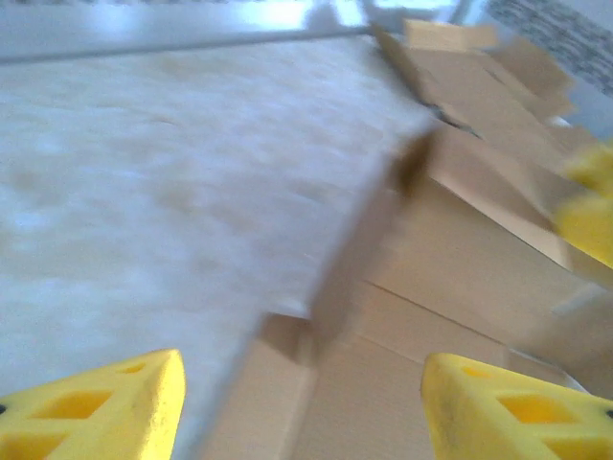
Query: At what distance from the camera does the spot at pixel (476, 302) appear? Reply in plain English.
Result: The spot at pixel (476, 302) sits about 11.2 inches away.
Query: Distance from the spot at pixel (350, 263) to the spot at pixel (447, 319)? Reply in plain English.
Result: Estimated: 5.5 inches.
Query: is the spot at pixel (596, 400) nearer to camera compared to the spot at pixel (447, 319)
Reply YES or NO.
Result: YES.
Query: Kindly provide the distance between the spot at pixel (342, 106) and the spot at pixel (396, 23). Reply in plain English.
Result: About 12.9 inches.
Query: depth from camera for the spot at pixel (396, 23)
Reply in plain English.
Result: It's 26.4 inches away.
